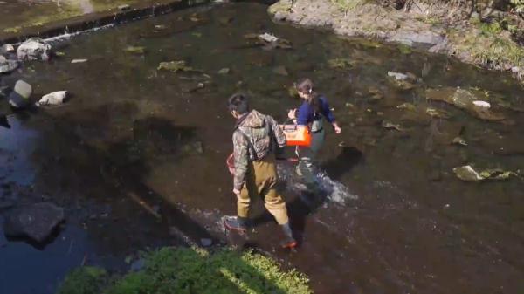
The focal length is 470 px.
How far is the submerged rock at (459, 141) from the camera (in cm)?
1048.0
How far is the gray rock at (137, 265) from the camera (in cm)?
660.9
